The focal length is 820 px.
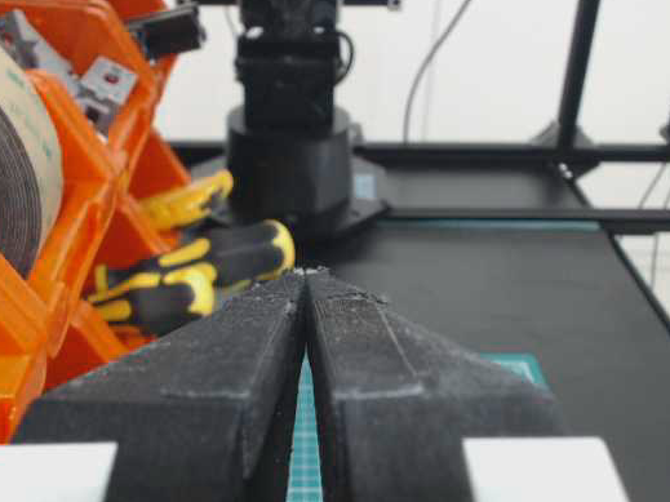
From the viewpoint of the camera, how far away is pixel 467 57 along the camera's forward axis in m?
2.212

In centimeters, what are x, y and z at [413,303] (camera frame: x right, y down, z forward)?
(6.8, 4.5, 70.7)

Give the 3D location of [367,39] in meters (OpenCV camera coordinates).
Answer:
(0.084, -0.552, 2.144)

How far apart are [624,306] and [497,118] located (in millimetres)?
1672

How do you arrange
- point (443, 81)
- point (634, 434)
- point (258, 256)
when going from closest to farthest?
point (258, 256) → point (634, 434) → point (443, 81)

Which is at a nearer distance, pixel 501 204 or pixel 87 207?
pixel 87 207

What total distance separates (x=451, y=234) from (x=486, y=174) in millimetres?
158

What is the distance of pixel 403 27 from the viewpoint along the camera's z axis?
214.4cm

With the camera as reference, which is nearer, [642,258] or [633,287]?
[633,287]

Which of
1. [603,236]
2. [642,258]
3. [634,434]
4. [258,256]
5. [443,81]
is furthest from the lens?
[642,258]

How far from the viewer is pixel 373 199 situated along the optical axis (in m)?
0.821

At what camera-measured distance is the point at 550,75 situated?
2280mm

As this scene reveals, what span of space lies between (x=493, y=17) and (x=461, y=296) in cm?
161.9

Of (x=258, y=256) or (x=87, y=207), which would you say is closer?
(x=87, y=207)

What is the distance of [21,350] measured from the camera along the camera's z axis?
0.708ft

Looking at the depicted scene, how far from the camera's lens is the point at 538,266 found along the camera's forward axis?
772mm

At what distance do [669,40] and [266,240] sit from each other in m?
2.118

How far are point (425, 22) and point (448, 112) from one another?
269mm

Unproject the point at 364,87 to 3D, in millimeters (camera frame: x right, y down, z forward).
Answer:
(80, -440, 2206)

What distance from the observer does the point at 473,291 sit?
73.0 cm

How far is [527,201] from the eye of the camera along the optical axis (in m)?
0.894

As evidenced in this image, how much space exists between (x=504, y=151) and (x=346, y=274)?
1.097ft

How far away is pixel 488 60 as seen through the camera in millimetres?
2225
